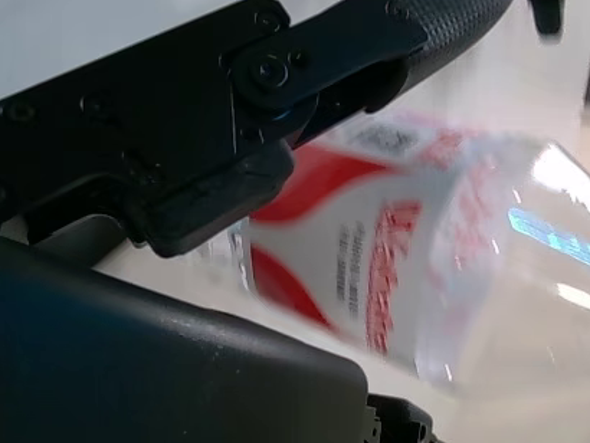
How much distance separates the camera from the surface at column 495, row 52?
I'd estimate 432 mm.
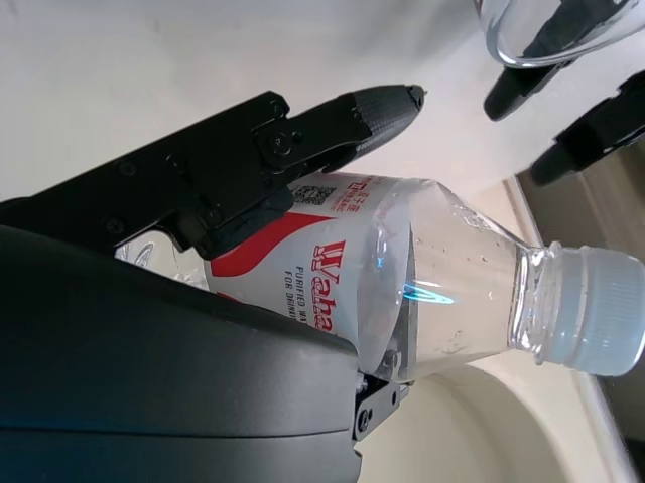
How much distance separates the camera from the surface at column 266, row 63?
I'd estimate 209 mm.
